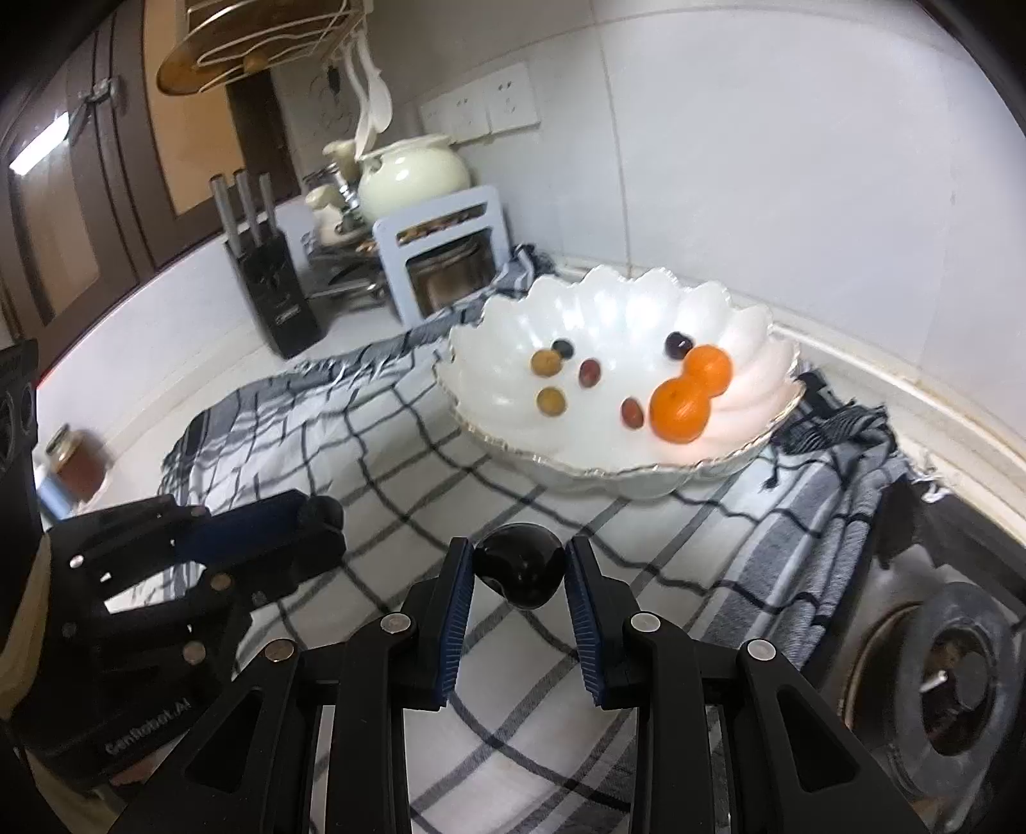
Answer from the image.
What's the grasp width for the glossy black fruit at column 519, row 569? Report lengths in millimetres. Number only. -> 28
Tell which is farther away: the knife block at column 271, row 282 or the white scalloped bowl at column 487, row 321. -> knife block
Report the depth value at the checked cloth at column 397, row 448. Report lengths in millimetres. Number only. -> 333
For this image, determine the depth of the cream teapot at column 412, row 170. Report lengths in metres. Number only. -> 0.396
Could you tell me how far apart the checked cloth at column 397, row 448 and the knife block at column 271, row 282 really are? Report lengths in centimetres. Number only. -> 39.6
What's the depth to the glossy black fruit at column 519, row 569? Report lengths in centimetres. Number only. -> 11.2
